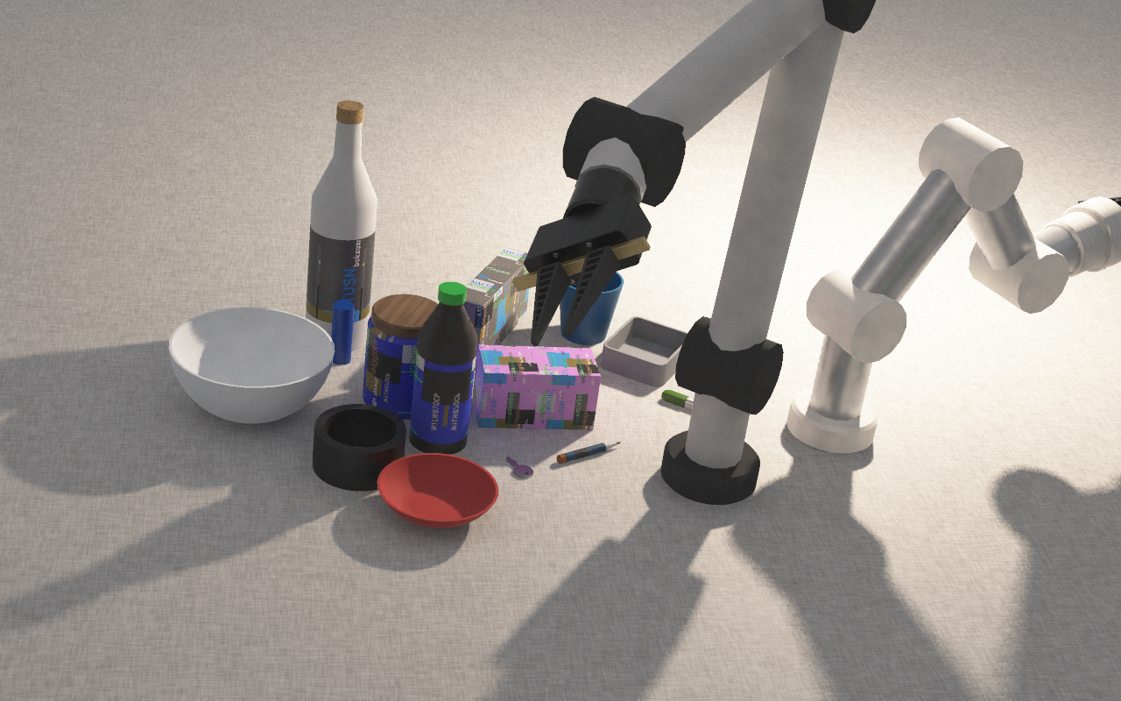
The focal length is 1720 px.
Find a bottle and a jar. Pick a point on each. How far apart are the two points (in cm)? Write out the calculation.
Bottle: at (444, 375), depth ≈ 184.2 cm
Jar: at (393, 351), depth ≈ 189.9 cm
Difference across the image ≈ 6.5 cm
Depth difference = 189.9 - 184.2 = 5.7 cm
Straight-line distance = √(difference across the image² + depth difference²) = √(6.5² + 5.7²) = 8.6 cm
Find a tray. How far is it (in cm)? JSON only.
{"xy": [643, 351], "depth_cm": 214.7}
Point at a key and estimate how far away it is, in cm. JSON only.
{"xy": [520, 469], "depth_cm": 188.1}
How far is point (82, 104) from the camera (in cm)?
263.0
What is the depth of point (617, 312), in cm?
223.8
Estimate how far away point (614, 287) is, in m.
2.160
